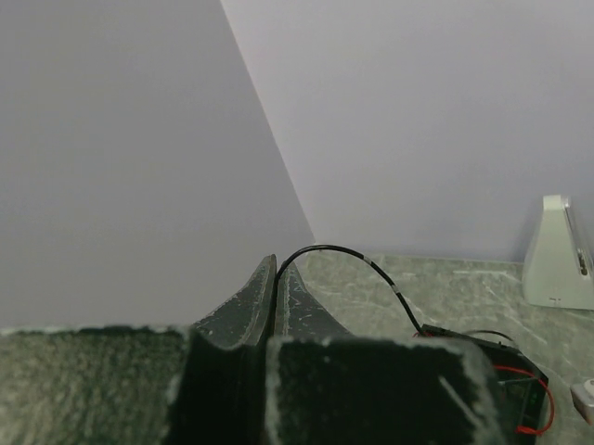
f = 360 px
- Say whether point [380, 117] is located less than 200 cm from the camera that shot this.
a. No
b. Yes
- b.
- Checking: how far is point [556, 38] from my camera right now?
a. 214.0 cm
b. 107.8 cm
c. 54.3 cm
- c.
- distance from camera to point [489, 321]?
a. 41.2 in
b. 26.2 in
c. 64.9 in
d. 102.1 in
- b.
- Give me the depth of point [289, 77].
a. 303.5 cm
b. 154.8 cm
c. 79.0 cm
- c.
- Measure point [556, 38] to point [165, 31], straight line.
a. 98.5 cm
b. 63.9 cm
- b.
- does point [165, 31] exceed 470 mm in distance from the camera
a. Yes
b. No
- a.
